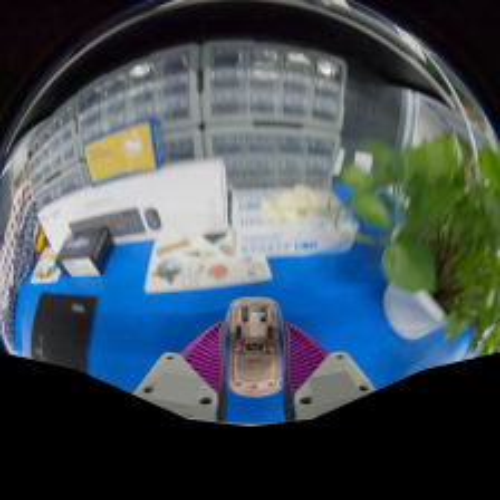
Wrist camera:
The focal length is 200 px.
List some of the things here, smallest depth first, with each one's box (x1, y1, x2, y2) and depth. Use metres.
1. yellow blue box: [85, 121, 165, 183], 0.243 m
2. white flower: [261, 185, 319, 223], 0.307 m
3. white sticker sheet: [145, 232, 272, 292], 0.326 m

